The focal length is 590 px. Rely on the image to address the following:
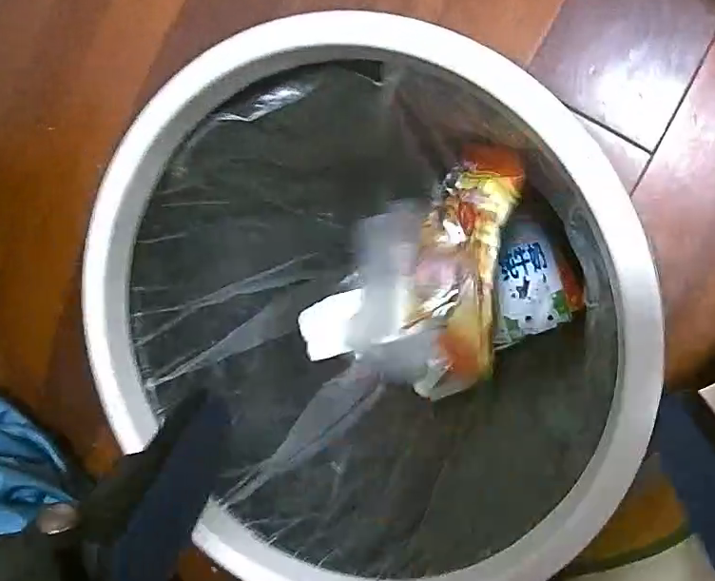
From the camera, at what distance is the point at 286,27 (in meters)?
0.206

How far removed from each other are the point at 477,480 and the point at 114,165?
0.229 meters

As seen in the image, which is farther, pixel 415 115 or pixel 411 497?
pixel 411 497

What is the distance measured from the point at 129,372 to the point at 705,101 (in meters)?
0.427

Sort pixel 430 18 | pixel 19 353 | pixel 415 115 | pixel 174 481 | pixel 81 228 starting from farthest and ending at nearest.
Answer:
pixel 19 353 → pixel 81 228 → pixel 430 18 → pixel 415 115 → pixel 174 481

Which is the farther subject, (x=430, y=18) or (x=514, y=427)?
(x=430, y=18)

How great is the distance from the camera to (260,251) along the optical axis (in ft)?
1.114

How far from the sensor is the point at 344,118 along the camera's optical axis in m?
0.263

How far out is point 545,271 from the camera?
35.2 centimetres

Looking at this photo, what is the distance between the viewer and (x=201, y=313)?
0.313 meters

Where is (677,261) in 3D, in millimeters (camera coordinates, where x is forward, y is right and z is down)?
(399, 241, -19)

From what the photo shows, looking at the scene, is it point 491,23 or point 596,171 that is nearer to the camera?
point 596,171

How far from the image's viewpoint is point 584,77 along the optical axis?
41.0 centimetres

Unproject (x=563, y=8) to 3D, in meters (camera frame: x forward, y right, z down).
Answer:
(0.408, 0.159, -0.224)

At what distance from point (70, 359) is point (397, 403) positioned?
473 millimetres

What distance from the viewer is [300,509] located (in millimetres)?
285

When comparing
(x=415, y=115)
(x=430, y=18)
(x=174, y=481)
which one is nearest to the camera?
(x=174, y=481)

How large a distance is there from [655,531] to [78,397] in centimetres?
65.7

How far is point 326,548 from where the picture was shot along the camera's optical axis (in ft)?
0.860

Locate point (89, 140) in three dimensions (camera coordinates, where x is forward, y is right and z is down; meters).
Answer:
(0.623, -0.317, -0.166)

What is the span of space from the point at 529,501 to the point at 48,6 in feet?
2.609

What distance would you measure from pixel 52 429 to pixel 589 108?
0.740m

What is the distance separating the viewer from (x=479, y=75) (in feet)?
0.582
